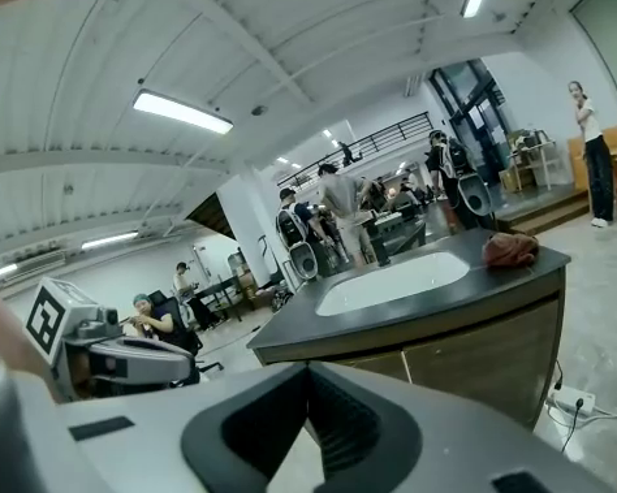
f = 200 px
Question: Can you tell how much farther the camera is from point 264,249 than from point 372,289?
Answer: I'd say 3.22 m.

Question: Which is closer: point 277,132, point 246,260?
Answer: Should be point 277,132.

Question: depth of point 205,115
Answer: About 1.82 m from the camera.

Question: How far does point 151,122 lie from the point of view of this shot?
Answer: 1.86 m, roughly.

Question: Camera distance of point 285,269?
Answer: Somewhere near 3.28 m.

